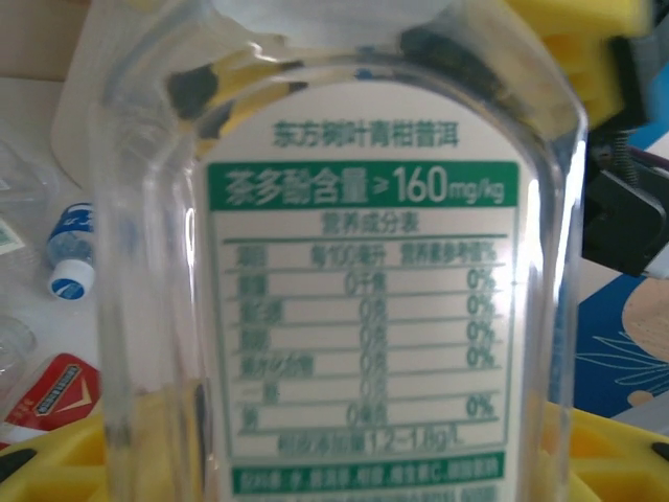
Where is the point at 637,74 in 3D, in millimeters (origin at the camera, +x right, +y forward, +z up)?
(63, 85, 37)

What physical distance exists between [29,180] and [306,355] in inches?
16.66

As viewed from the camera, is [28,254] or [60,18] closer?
[28,254]

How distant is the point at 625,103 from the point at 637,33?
0.069ft

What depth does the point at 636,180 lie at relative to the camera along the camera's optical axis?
0.712 ft

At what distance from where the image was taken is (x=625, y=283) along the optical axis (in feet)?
1.843

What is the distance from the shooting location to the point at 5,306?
32.7cm

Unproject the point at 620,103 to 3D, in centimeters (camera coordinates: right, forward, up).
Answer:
(6.6, 9.4, 3.4)

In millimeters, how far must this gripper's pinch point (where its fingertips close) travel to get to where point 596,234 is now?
192

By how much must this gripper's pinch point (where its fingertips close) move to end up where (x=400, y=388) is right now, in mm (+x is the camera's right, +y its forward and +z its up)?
(6, -46, 19)

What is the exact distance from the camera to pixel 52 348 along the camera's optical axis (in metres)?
0.328

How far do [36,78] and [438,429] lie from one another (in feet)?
2.298

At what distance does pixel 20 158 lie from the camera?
17.29 inches

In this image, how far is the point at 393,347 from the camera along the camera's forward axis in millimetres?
47

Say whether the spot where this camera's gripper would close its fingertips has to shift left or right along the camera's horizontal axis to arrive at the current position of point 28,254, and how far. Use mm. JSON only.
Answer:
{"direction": "left", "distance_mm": 280}

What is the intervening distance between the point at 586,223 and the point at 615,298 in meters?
0.451

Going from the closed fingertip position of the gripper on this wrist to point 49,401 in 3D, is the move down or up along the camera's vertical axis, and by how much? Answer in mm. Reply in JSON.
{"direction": "down", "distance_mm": 55}

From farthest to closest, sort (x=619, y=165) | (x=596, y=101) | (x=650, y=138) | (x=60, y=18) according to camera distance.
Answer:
(x=60, y=18)
(x=650, y=138)
(x=619, y=165)
(x=596, y=101)

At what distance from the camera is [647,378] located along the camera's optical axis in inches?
22.89

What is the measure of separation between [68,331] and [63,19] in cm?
42.0

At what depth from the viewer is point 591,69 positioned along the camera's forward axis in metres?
0.086

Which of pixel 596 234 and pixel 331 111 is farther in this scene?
pixel 596 234

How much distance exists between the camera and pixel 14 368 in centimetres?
25.6

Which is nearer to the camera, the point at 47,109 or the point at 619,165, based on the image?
the point at 619,165

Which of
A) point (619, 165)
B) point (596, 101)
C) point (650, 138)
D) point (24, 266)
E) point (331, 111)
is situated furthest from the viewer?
point (650, 138)

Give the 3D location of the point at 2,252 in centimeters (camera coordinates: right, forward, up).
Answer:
(-23.5, 28.8, -0.1)

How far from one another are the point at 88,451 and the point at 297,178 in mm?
58
